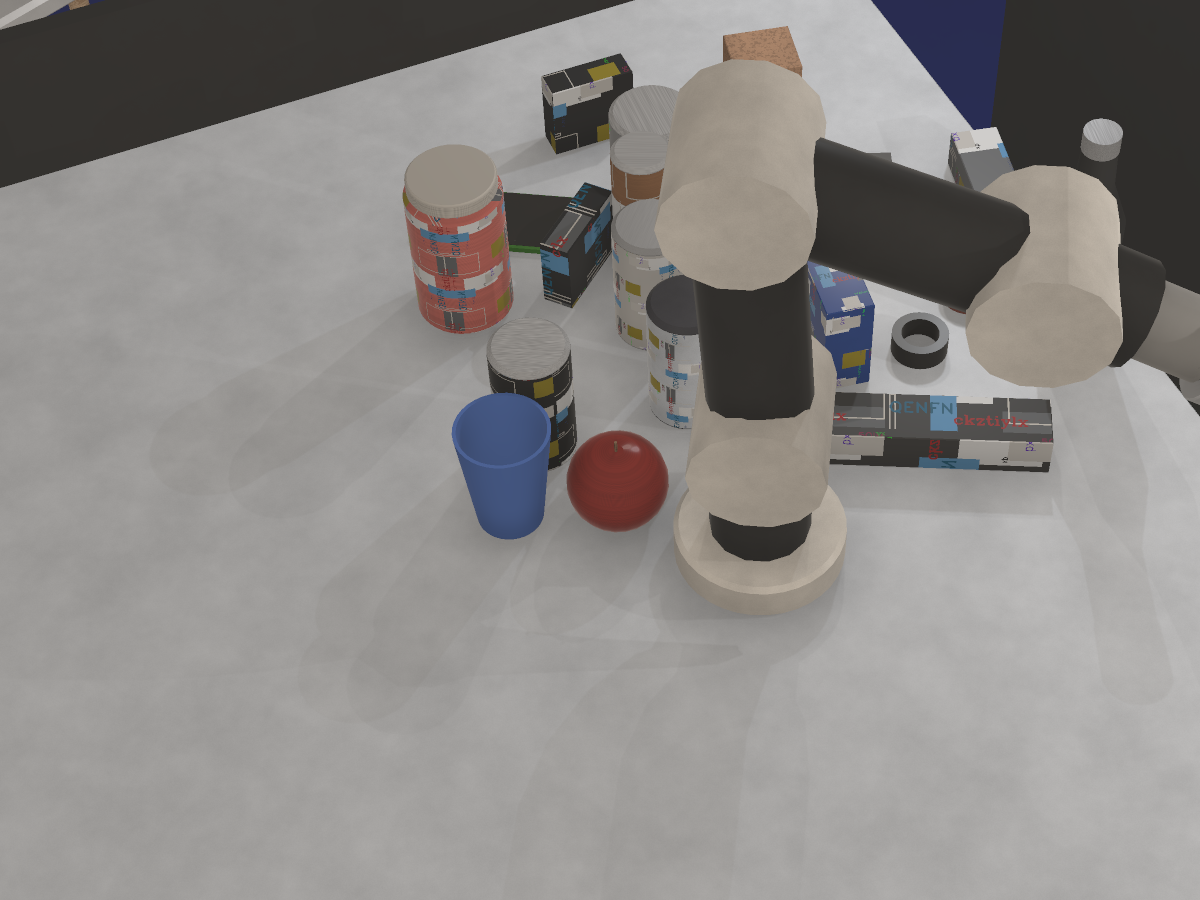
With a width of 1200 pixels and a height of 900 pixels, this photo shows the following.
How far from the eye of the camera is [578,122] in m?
2.057

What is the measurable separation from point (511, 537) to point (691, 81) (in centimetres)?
45.5

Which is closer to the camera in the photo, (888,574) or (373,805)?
(373,805)

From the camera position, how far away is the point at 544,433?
1.745 m

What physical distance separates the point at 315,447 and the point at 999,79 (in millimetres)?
1035

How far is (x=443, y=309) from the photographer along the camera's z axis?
190.8cm

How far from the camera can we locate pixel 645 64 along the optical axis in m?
2.154

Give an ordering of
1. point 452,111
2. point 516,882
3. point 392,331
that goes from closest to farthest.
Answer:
1. point 516,882
2. point 392,331
3. point 452,111

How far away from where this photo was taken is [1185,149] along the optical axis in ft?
7.163

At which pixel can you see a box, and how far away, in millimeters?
(942, 432), 1794 millimeters

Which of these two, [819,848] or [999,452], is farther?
[999,452]

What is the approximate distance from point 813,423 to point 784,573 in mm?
150

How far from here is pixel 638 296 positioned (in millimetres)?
1861

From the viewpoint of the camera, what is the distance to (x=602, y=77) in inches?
80.00

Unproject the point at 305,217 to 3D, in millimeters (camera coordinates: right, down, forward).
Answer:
(-267, -211, 2036)

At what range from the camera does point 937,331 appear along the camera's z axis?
189.5 cm

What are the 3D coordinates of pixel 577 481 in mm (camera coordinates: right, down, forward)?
(-18, 25, 1750)

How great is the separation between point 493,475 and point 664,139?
356 mm
